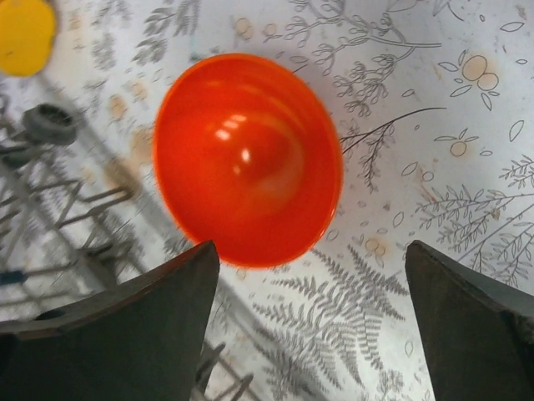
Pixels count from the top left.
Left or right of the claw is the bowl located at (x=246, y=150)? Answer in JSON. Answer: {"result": "left"}
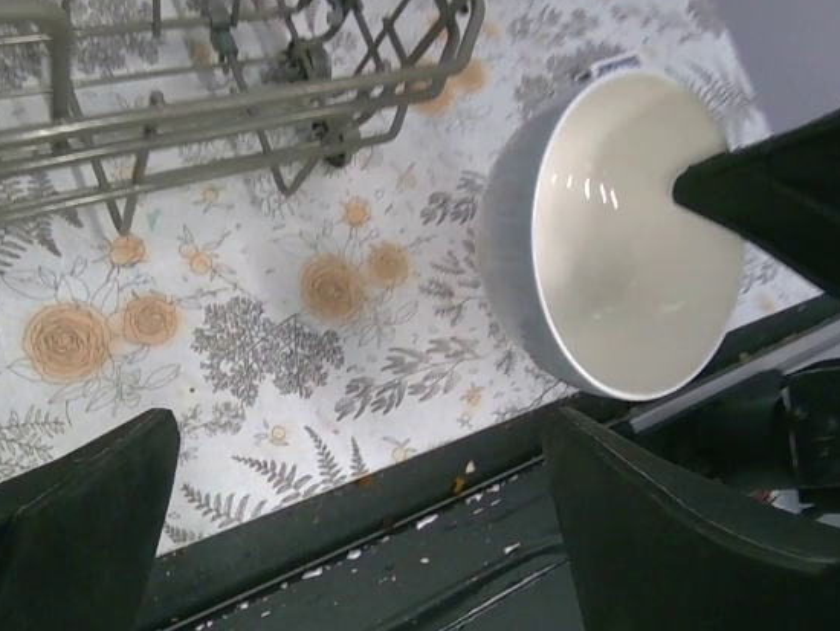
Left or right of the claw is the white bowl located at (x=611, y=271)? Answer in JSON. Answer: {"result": "right"}
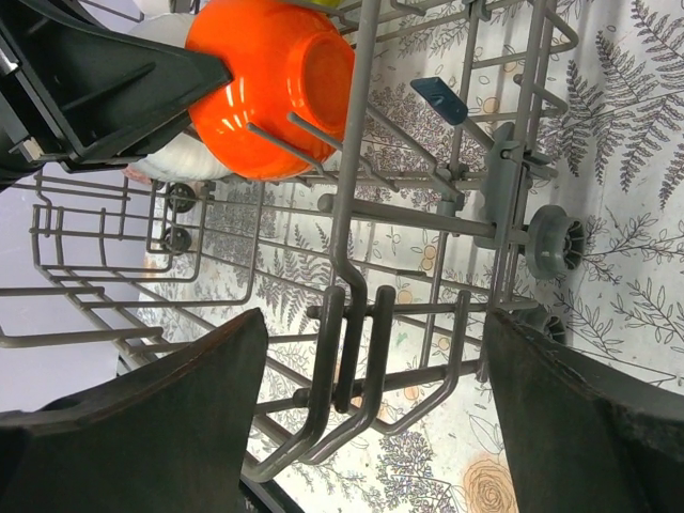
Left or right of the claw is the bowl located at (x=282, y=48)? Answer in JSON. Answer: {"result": "left"}
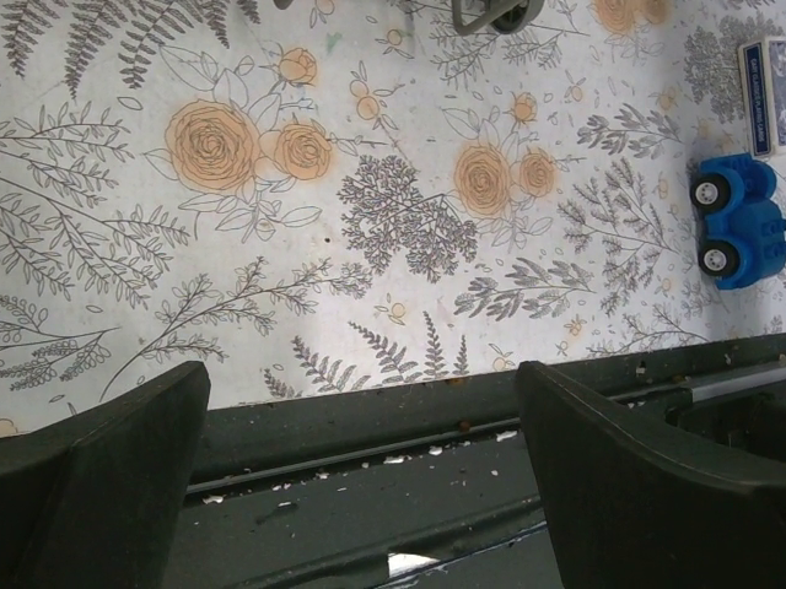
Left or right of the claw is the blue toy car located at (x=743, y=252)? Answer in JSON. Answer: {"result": "right"}
